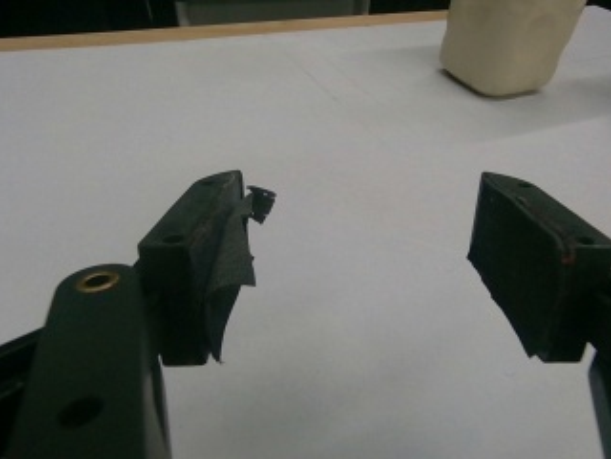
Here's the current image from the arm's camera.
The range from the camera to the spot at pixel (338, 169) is 9.9 in.
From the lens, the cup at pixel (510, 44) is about 11.7 in away.
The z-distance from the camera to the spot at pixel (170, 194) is 8.9 in.
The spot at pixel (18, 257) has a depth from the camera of 7.5 in.
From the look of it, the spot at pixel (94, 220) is 8.2 in from the camera.
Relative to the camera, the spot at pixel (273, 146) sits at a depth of 10.5 in.
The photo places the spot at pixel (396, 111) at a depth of 12.3 in.
